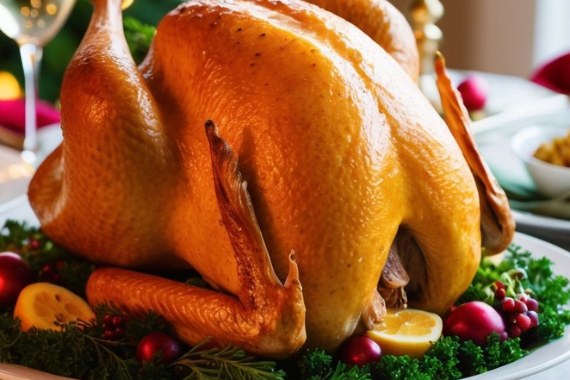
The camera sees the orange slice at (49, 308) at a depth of 1.202 meters.
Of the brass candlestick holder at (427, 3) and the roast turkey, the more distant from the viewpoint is the brass candlestick holder.
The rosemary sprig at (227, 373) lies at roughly 1.107 meters from the camera.
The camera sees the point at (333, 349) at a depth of 1.154 meters.
